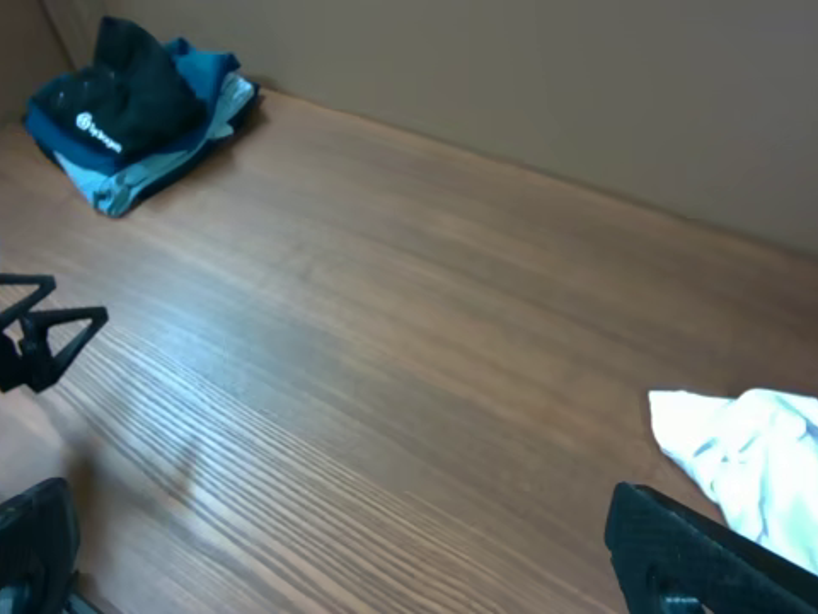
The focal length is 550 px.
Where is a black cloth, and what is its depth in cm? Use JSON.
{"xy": [126, 104], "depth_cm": 77.9}
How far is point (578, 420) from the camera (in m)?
0.57
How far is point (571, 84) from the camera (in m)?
0.67
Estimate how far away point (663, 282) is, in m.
0.67
